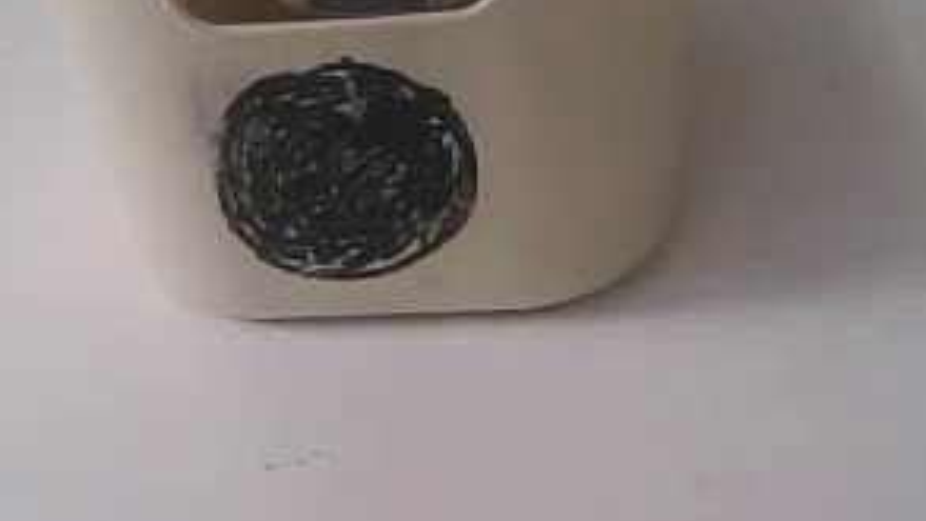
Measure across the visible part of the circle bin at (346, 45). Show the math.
Real size ~ 15.1 cm
Edge pixels: (77, 42), (684, 42)
Size in pixels = 684 - 77 = 607 px
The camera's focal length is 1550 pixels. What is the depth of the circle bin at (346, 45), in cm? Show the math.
Distance = focal length * real size / size in pixels = 1550 * 15.1 / 607 = 38.6 cm
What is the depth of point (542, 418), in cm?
39.1
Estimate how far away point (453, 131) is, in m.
0.380
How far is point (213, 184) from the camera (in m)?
0.399
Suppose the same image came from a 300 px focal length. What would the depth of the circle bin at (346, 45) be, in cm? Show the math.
Distance = focal length * real size / size in pixels = 300 * 15.1 / 607 = 7.5 cm
